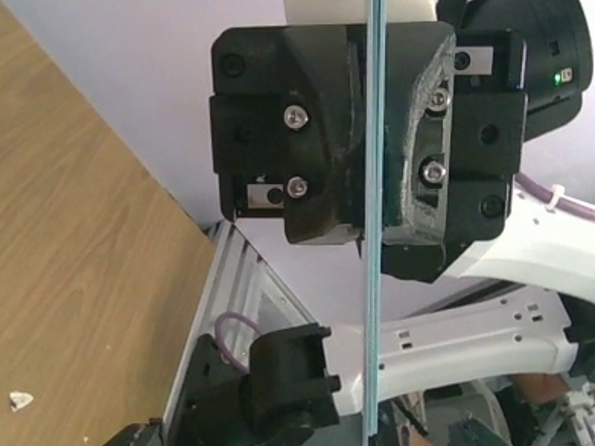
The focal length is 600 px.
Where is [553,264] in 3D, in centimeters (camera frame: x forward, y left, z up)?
(37.8, -16.3, -2.6)

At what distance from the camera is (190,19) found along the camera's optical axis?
0.634 m

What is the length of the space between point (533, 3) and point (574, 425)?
12.559 feet

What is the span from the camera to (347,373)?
1.550 feet

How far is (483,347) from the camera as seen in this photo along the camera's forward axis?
46.5 cm

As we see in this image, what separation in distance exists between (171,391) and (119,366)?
0.063 metres

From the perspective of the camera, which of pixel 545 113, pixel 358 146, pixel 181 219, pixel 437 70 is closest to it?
pixel 358 146

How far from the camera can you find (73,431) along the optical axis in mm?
429

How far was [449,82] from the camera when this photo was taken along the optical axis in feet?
0.564

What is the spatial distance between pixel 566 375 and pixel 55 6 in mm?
607

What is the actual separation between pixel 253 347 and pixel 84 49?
0.384 metres

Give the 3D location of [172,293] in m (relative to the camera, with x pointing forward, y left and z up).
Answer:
(0.615, 0.129, -0.072)

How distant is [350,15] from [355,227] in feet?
0.300

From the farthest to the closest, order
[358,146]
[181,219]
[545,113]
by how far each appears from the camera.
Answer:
[181,219] → [545,113] → [358,146]

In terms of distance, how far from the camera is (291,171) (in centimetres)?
18.3

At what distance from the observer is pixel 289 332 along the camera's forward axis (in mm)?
501

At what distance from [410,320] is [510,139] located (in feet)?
1.054

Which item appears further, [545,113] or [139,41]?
[139,41]

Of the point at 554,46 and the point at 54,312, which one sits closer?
the point at 554,46

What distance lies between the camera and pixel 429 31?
0.548 feet

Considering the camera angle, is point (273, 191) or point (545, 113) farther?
point (545, 113)

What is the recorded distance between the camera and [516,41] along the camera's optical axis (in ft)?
0.625

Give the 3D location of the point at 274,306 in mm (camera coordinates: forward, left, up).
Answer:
(788, 30, -111)
